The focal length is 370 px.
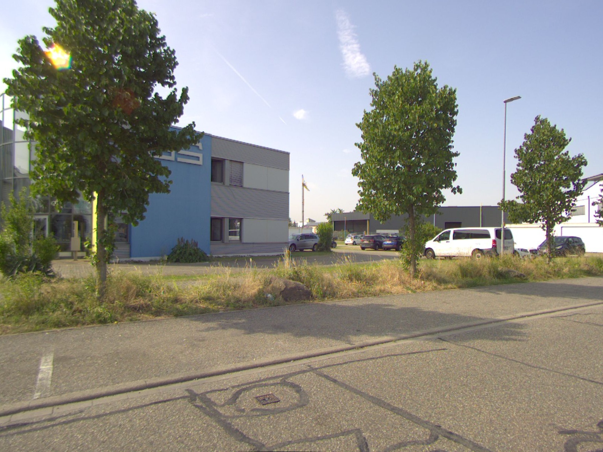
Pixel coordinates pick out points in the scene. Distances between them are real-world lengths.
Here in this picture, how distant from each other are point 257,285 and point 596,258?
16.4 metres

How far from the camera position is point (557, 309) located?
8.08m

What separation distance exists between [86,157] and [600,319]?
9.48 meters

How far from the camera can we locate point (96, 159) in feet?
20.8

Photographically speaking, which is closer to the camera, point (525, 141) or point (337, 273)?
point (337, 273)

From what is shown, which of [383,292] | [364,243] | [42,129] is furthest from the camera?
[364,243]

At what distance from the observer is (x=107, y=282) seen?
22.4 ft

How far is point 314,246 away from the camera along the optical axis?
99.9 feet

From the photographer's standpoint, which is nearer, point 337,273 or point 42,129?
point 42,129

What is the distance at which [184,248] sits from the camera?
18092 millimetres

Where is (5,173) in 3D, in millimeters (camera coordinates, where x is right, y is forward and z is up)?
(-18914, 22728, 3204)

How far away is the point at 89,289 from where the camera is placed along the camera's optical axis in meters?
6.31

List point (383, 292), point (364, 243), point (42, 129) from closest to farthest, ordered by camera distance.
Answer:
point (42, 129) < point (383, 292) < point (364, 243)

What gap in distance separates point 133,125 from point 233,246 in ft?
53.4

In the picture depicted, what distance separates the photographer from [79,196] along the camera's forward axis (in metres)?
7.31

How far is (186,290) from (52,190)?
3.21 meters

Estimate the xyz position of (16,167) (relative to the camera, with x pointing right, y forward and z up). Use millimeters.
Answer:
(-18872, 23658, 3728)

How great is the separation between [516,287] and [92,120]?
1073 cm

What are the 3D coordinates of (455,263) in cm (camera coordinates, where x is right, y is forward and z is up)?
(498, 1235, -117)

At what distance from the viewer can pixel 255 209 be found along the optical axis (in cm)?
2373

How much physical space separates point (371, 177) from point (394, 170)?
155 centimetres

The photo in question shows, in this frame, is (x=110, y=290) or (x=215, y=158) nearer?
(x=110, y=290)

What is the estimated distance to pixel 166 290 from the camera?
738 cm
